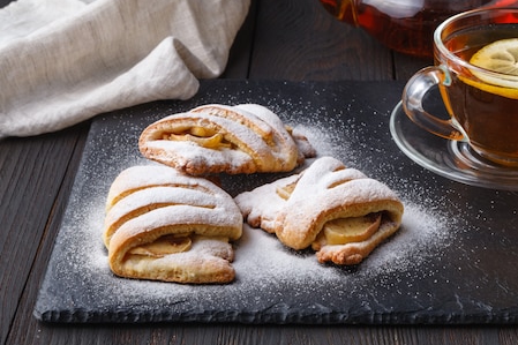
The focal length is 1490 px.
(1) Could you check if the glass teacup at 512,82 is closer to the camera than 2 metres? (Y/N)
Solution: Y
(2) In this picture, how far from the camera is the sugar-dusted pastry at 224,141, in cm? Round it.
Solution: About 85 centimetres from the camera.
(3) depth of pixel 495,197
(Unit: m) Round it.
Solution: 0.83 metres.
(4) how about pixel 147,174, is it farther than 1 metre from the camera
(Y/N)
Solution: N
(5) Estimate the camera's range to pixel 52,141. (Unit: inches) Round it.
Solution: Roughly 36 inches.
